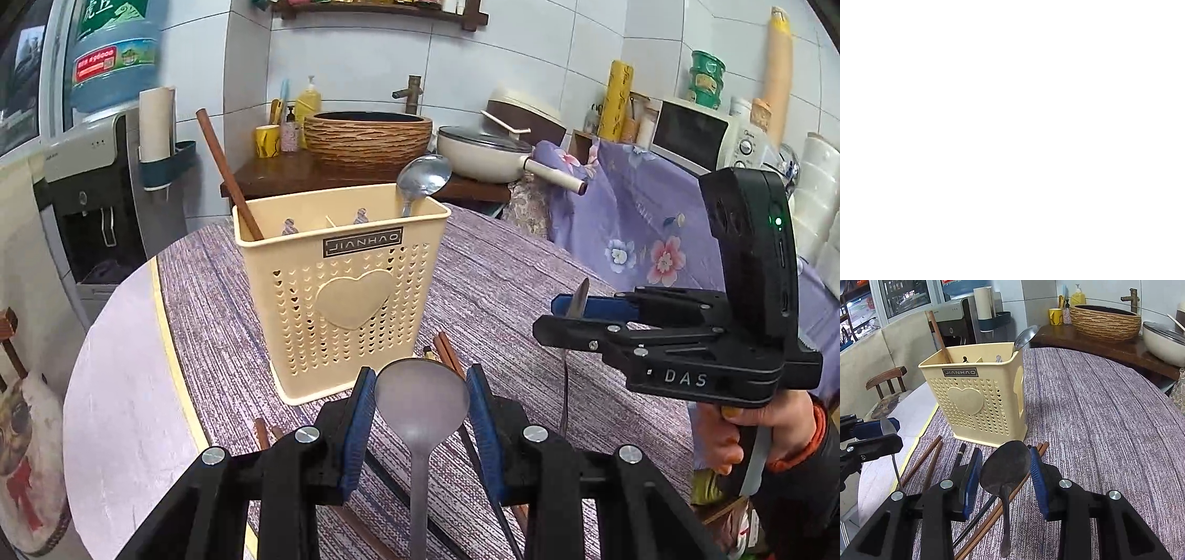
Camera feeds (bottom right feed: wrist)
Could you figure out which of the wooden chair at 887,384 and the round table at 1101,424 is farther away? wooden chair
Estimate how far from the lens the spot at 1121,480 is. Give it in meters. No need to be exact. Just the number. 0.20
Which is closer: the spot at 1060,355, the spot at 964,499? spot at 964,499
